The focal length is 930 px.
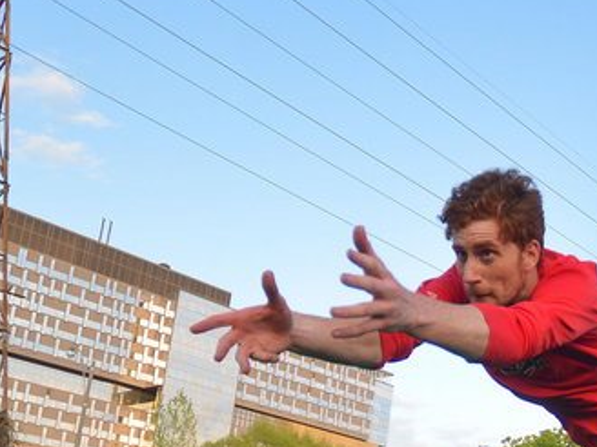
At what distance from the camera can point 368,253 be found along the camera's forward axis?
2.63 metres

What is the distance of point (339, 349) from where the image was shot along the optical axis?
3016 millimetres

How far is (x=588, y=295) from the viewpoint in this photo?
3.16m

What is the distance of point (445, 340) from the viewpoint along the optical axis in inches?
102

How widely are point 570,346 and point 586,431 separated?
0.57 m

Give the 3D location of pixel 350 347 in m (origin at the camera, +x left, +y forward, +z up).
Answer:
(-0.17, 3.07, -0.41)

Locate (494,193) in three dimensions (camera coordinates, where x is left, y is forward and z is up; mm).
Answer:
(-690, 3396, 101)

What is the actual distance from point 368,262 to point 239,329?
1.87 feet

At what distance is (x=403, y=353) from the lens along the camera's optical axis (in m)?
3.36

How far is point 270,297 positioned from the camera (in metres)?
2.85

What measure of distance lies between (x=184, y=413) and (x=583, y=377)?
219ft

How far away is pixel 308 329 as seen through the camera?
2971 mm

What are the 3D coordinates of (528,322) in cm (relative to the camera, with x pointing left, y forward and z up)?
(-67, 278, -30)

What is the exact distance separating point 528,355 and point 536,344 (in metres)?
0.05

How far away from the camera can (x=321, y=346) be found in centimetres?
295

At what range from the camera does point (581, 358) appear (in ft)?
11.6
